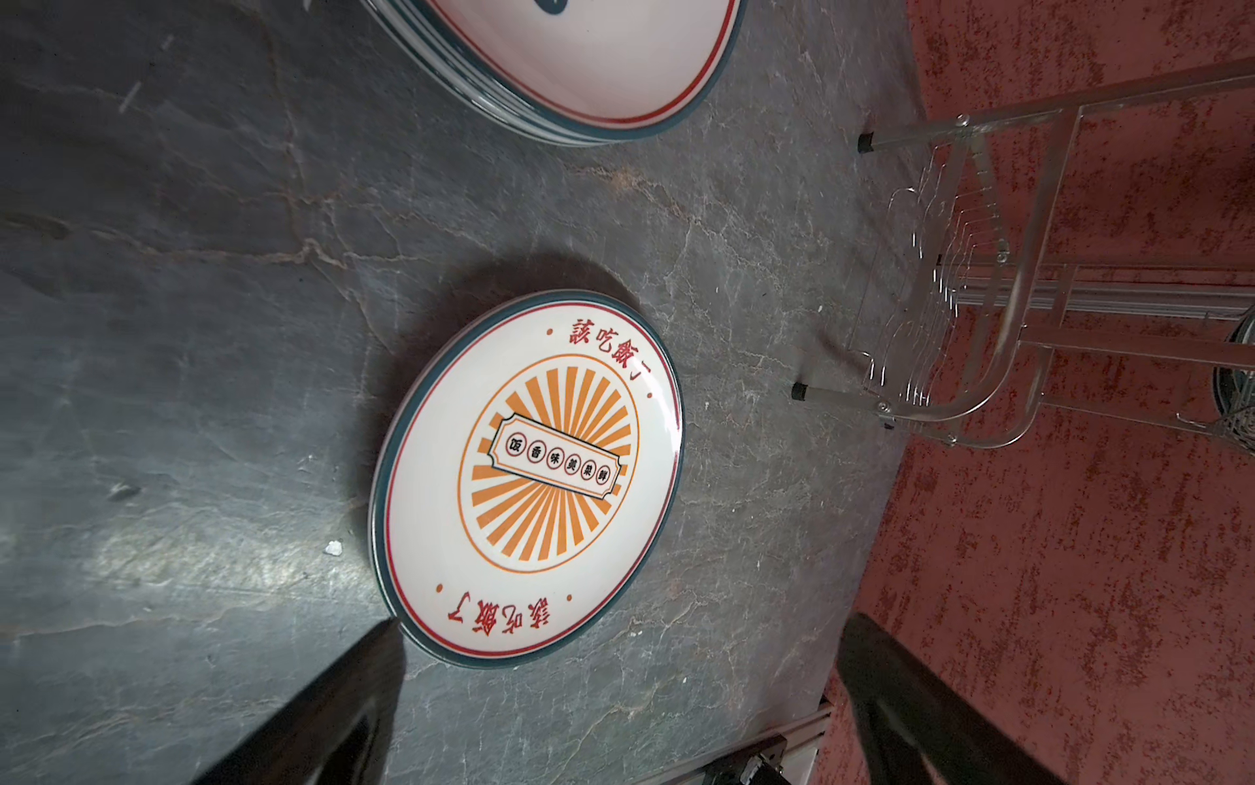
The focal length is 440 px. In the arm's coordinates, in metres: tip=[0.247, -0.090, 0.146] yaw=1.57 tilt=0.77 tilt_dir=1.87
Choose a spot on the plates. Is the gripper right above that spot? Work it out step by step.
Plates: pixel (529, 475)
Where the gripper would land: (422, 462)
Error right in the picture ~ 0.052 m
Error up in the picture ~ -0.025 m
Picture right, in the arm's axes = (cos(yaw), sin(yaw)) = (cos(1.57), sin(1.57)) = (0.001, 1.000)
Picture up, in the arm's axes = (-sin(yaw), cos(yaw)) = (-1.000, 0.001)
Move = error right * picture right + error up * picture up = 0.052 * (0.001, 1.000) + (-0.025) * (-1.000, 0.001) = (0.025, 0.052) m
Goal = tip + move = (0.247, -0.090) + (0.025, 0.052) = (0.272, -0.038) m
Distance to move = sqrt(0.025**2 + 0.052**2) = 0.058 m
Lined up (within 0.02 m)? 0.058 >= 0.02, so no
